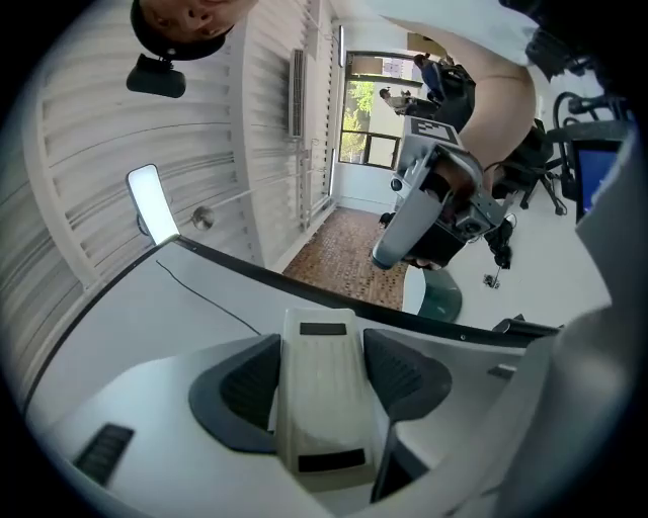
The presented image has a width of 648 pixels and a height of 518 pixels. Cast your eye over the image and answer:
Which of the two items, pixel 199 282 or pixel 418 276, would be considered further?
pixel 418 276

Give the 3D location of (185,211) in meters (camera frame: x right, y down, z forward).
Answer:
(-1.359, -0.419, 1.177)

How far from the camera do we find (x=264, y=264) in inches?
98.83

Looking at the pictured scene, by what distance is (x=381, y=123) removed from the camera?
12.470 ft

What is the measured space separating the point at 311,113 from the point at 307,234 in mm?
2537

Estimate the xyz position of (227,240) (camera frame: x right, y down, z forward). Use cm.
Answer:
(-129.5, -19.0, 185.5)

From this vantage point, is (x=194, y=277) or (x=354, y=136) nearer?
(x=194, y=277)

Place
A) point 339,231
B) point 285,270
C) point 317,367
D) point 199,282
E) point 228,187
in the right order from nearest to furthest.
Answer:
point 317,367, point 199,282, point 228,187, point 285,270, point 339,231

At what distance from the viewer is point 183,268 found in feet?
0.612

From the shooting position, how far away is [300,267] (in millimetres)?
2754

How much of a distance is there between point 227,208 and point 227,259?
1.961m

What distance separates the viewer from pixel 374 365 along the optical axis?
0.076 metres

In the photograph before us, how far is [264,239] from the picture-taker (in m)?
2.629

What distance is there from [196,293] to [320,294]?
6.21 inches

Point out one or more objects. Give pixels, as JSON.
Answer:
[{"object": "cream rectangular block eraser", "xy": [322, 400]}]

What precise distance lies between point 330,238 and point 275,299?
355.1 centimetres

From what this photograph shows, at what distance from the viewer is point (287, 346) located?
0.087 meters

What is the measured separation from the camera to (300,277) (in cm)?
254.5
